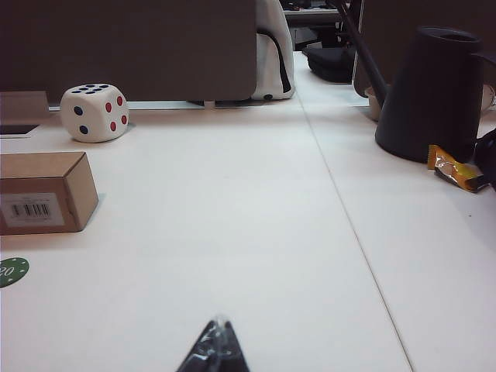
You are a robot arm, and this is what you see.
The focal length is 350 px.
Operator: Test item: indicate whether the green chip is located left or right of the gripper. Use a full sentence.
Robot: In this image, the green chip sits on the gripper's left.
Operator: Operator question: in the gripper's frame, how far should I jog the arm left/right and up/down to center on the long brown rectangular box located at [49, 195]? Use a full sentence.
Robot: In the end effector's frame, pointing the fingers straight at the long brown rectangular box located at [49, 195] calls for a shift of 202 mm to the left and 116 mm down.
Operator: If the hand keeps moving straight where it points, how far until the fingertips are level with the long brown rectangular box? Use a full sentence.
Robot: In the pointing direction, the distance still to close between the jaws and the long brown rectangular box is 235 mm.
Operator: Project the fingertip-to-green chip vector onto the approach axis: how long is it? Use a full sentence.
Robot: The gripper's remaining advance to be level with the green chip is 174 mm.
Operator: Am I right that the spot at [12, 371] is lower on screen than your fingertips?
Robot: Yes.
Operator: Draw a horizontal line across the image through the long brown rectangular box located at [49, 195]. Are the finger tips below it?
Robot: Yes.
